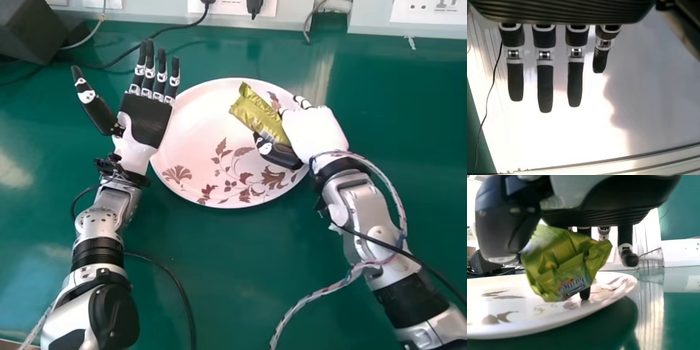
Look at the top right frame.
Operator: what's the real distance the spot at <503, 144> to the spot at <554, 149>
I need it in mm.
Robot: about 139 mm
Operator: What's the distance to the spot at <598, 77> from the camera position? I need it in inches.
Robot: about 22.7 in
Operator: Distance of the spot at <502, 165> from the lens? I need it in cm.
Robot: about 63.9 cm
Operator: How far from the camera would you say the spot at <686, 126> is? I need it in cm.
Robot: about 62.9 cm
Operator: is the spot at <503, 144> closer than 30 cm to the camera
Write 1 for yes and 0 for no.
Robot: 0
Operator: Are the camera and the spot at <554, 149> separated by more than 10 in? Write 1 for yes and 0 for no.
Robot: 1
